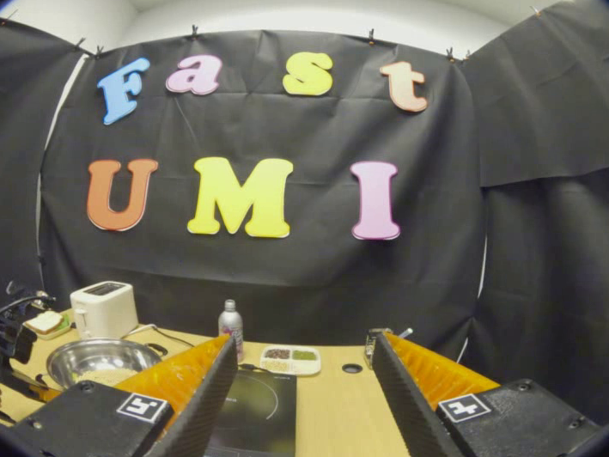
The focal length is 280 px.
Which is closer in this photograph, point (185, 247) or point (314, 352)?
point (314, 352)

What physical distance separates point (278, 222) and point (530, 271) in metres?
0.853

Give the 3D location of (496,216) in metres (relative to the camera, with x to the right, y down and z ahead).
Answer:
(0.687, -0.054, 0.822)

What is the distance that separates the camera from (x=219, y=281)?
896mm

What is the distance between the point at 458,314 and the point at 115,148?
150.0cm

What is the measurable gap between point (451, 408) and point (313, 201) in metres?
0.893

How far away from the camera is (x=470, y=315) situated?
2.839 feet

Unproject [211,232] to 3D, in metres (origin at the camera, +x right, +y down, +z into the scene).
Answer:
(-0.321, 0.014, 0.922)

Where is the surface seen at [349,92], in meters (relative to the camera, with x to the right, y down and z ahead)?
(0.182, -0.628, 0.992)

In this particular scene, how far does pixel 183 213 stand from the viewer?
918 mm

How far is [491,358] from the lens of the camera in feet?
2.253

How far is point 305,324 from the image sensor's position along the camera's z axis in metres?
0.889

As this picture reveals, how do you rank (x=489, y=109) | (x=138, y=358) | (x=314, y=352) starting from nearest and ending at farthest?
(x=138, y=358), (x=314, y=352), (x=489, y=109)

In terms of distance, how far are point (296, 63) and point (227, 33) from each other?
16.44 inches

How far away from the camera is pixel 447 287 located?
2.894 ft

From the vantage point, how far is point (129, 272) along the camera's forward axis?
86.2cm

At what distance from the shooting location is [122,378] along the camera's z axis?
42.1cm

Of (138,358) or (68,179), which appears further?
(68,179)

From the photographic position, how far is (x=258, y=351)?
708mm

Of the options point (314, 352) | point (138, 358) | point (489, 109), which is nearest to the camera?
point (138, 358)

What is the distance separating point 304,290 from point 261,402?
0.508 meters

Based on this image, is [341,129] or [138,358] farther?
[341,129]

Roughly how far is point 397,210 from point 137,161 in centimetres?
97.4
